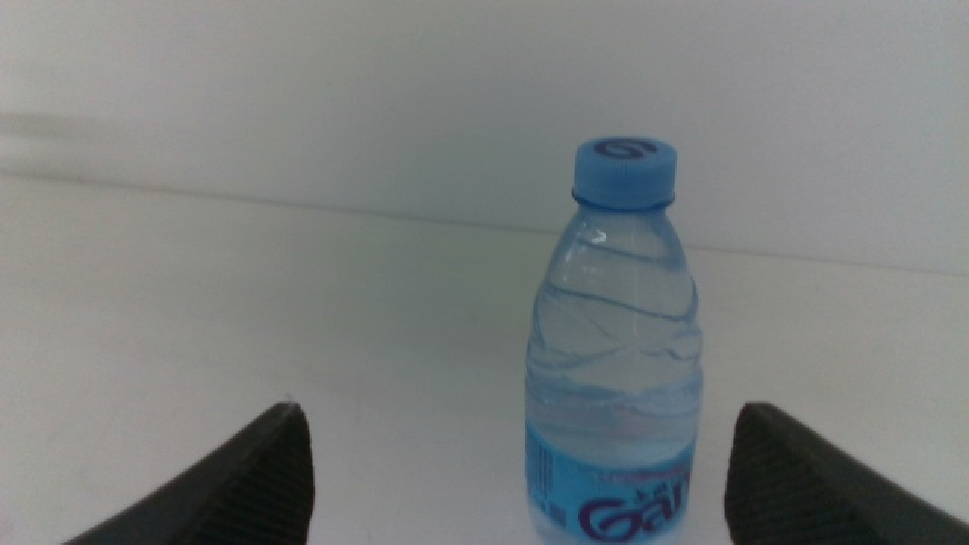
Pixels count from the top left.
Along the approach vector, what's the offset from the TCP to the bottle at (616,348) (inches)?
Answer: 4.4 in.
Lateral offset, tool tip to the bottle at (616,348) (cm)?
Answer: Right by 3.9 cm.
